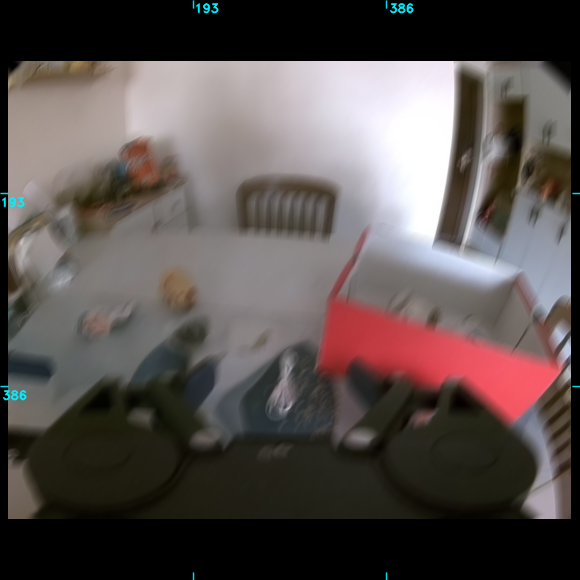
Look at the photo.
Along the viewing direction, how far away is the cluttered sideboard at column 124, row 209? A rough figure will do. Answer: 81 cm.
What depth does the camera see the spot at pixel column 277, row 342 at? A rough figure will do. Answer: 34 cm.
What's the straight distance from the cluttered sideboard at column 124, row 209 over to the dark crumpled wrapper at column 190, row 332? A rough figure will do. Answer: 80 cm.
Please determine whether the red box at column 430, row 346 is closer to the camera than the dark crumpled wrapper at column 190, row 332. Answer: Yep.
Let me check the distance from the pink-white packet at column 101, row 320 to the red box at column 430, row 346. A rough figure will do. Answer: 44 cm.
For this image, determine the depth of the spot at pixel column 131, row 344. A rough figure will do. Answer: 33 cm.
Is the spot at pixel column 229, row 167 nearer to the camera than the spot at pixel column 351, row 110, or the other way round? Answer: The spot at pixel column 351, row 110.
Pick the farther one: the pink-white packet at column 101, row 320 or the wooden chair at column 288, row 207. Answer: The wooden chair.
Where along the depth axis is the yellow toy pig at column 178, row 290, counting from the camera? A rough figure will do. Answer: 37 cm.
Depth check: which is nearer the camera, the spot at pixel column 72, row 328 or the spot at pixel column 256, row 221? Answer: The spot at pixel column 72, row 328.
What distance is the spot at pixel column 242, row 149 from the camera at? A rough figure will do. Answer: 107 cm.
